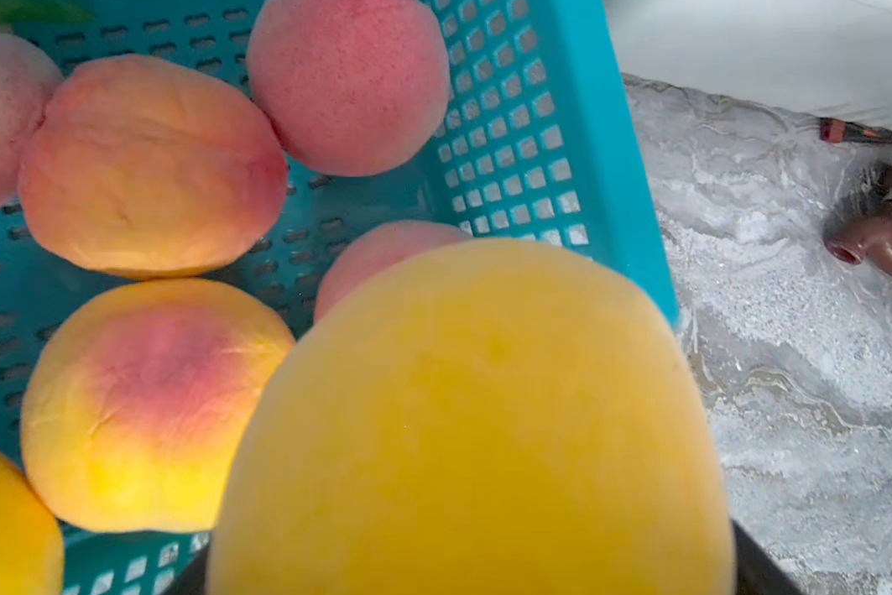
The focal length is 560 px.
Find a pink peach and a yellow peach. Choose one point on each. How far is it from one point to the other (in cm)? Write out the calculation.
Pink peach: pixel (343, 53), depth ≈ 17.6 cm
Yellow peach: pixel (153, 371), depth ≈ 16.0 cm
Difference in the image plane ≈ 10.2 cm
Depth difference = 17.6 − 16.0 = 1.6 cm
Straight-line distance = √(difference in the image plane² + depth difference²) = √(10.2² + 1.6²) = 10.3 cm
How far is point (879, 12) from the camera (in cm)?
19.4
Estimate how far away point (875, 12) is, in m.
0.194
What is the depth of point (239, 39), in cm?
23.9
